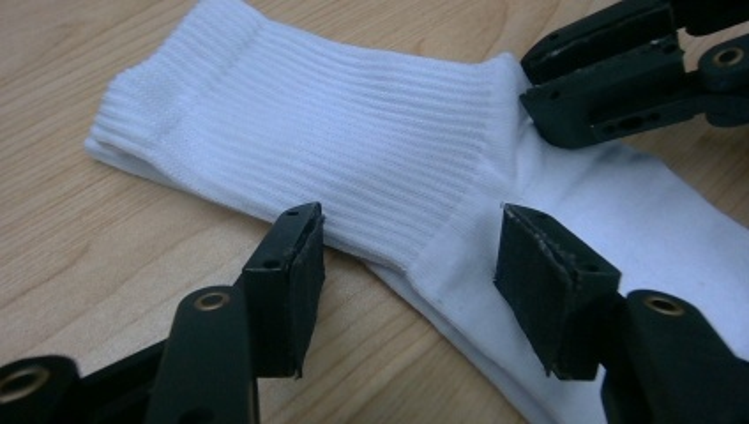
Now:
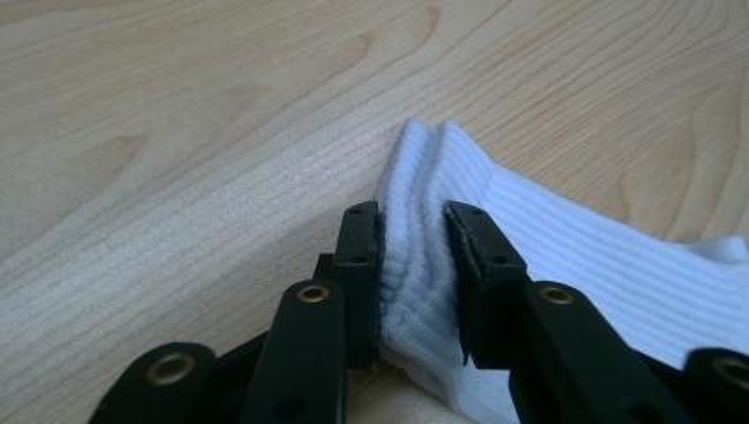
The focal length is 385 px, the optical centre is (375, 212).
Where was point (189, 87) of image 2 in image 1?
[26, 28]
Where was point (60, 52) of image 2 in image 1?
out of view
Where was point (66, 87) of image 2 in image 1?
out of view
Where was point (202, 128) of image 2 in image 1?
[31, 53]
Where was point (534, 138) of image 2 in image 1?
[331, 24]
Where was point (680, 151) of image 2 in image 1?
[491, 15]
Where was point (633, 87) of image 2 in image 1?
out of view
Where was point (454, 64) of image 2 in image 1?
out of view
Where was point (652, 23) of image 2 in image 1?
out of view
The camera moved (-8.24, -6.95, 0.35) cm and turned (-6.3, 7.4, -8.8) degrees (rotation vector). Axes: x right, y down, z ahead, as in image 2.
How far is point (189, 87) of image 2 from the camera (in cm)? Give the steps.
Same point in image 1: (26, 28)
Lens distortion: small
Corrected for the turn = (26, 28) rotated by (6.3, -7.4, 8.8) degrees = (-65, -128)
Disparity in x = -65 − 189 = -254 px
Pixels from centre = -65 − 375 = -440 px
Depth = (focal length × move right − pixels from centre × move ahead) ÷ disparity = (385 × (-8.24) − (-440) × 0.35) ÷ (-254) = (-3172.4 − (-154)) ÷ (-254) = -3018.4 ÷ (-254) = 11.9 cm
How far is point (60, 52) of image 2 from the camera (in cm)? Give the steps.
Same point in image 1: out of view, so can't triangulate
Estimated depth ≈ 11.3 cm
